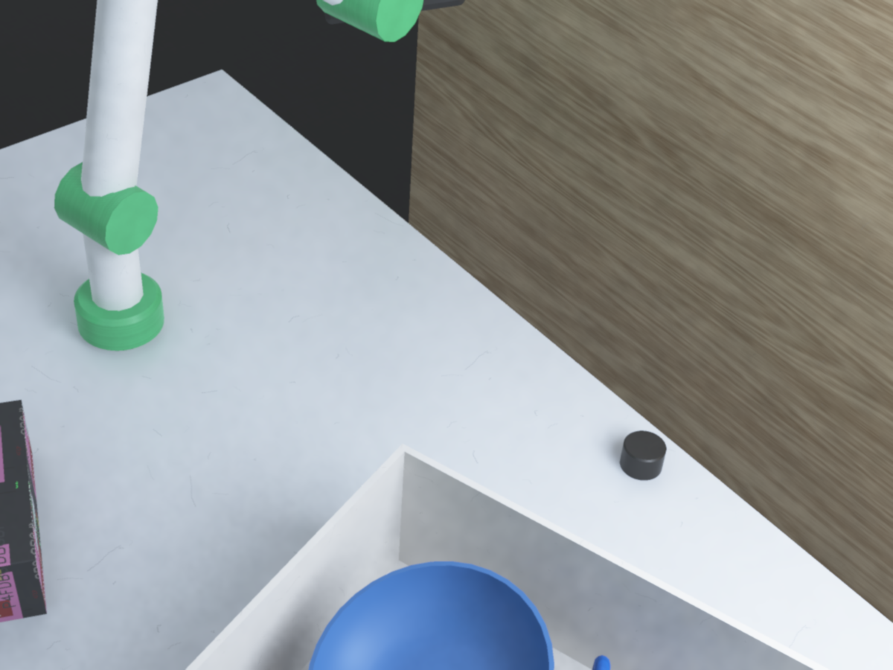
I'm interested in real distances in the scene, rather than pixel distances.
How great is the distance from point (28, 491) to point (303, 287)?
1.144 ft

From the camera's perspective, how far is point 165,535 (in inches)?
41.94

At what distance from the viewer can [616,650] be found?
0.968 meters

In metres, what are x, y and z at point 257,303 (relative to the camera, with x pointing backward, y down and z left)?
(-1.259, -0.028, 0.165)

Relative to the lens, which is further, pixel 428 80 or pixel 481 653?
pixel 428 80

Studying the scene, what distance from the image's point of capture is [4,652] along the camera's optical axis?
98.4 cm

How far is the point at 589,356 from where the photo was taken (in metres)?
1.697

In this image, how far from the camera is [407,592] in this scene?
903 mm

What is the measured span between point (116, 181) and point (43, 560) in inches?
11.47

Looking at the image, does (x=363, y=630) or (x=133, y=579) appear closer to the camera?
(x=363, y=630)

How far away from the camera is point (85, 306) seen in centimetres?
119.2

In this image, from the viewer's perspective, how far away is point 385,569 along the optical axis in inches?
41.04

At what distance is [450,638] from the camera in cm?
89.8

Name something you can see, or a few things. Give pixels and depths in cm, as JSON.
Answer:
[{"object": "cylinder", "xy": [643, 455], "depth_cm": 111.9}]

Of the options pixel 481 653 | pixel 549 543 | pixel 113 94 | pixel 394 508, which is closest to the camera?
pixel 481 653

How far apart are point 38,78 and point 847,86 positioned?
6.233 feet

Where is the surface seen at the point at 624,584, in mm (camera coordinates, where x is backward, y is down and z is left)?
(-924, 159, -114)

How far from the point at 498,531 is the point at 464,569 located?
0.082 m
